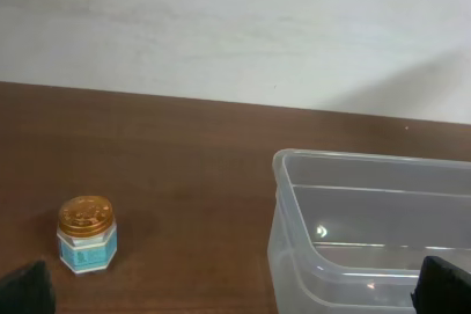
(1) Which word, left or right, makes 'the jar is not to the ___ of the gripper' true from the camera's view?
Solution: right
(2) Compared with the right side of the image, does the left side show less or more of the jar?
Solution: more
